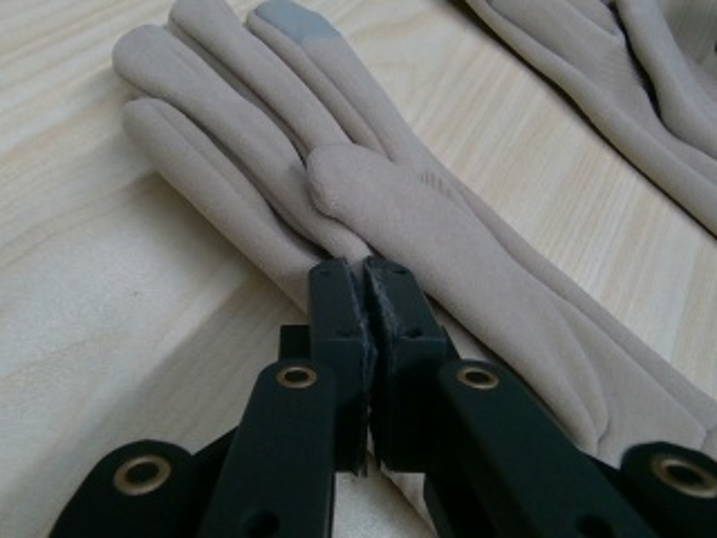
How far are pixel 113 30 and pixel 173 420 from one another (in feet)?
0.397

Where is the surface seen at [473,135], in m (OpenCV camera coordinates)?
(0.042, -0.049, 0.184)

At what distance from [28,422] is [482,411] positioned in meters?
0.091

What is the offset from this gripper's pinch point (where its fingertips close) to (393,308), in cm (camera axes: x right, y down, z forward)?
(0.7, -0.1, -2.8)

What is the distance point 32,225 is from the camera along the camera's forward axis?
4.38 inches

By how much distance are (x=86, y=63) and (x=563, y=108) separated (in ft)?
0.596

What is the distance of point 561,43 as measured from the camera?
0.213 meters

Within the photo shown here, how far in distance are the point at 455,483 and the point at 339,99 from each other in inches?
4.33

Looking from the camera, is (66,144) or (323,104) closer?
(66,144)

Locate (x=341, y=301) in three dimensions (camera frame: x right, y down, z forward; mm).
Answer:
(-3, 6, 87)

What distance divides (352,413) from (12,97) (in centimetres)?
12.5

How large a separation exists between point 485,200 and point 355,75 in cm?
6.1

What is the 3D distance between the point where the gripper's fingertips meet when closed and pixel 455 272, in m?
0.025

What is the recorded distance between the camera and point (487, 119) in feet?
0.626

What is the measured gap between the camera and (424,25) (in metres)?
0.204

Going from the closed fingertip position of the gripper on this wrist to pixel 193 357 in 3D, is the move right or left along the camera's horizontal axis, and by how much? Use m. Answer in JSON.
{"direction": "left", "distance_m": 0.038}

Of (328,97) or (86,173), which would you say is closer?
(86,173)

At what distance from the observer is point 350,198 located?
108mm

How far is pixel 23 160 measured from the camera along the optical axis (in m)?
0.117

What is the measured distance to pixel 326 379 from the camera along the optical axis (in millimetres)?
69

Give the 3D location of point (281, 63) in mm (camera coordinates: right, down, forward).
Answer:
(-22, -59, 138)

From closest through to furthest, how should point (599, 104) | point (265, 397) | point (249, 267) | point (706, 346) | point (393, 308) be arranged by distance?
point (265, 397)
point (393, 308)
point (249, 267)
point (706, 346)
point (599, 104)

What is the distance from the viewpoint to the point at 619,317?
16.9 cm

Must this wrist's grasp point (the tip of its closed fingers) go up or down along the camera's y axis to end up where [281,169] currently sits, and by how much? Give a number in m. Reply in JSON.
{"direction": "up", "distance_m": 0.031}

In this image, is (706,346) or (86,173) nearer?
(86,173)

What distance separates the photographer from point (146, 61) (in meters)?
0.115

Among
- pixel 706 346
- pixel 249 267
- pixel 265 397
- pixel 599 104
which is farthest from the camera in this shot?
pixel 599 104
